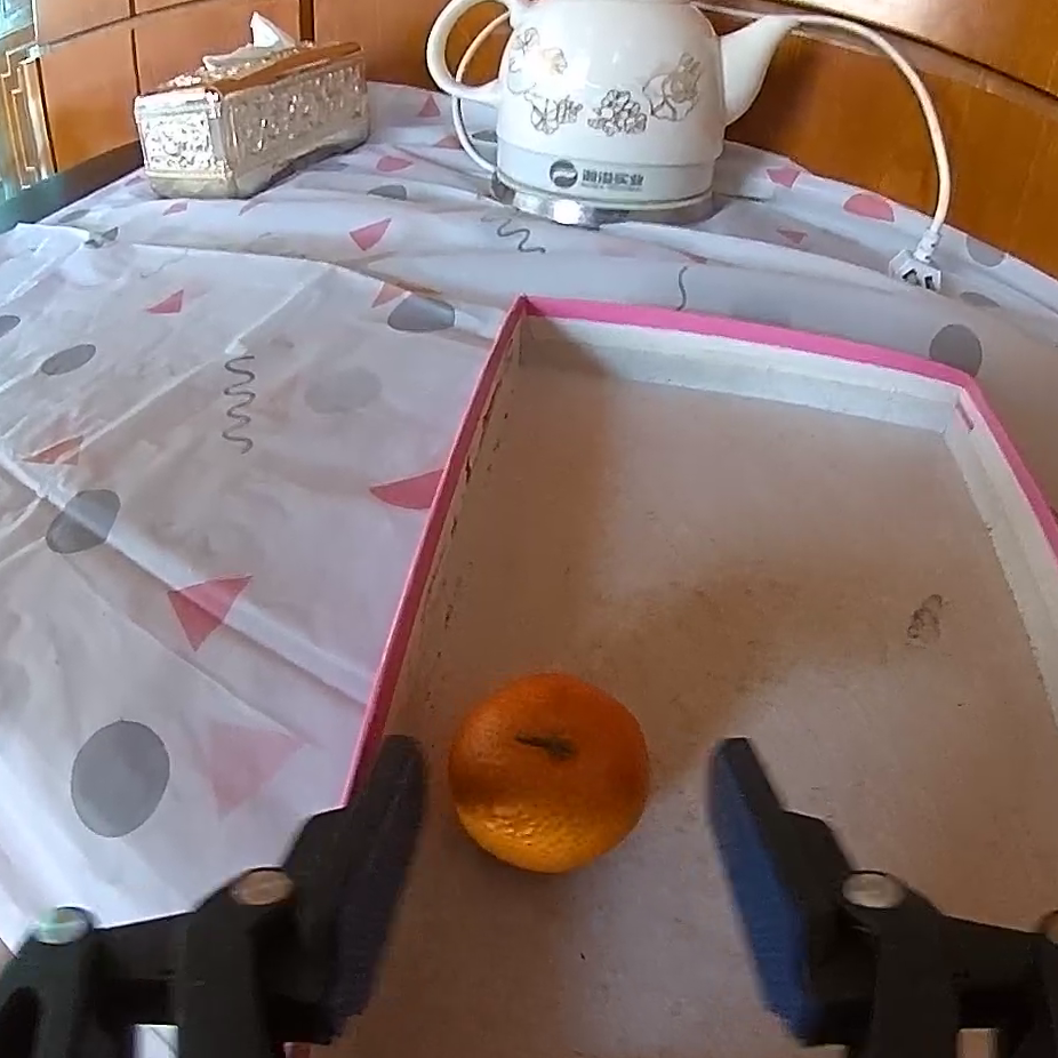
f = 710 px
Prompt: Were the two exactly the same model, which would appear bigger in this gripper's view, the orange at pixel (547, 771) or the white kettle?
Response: The orange

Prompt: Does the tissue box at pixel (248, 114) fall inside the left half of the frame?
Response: Yes

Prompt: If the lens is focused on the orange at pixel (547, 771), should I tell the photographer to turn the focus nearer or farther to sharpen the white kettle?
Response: Farther

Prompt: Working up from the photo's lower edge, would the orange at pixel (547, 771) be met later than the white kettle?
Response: No

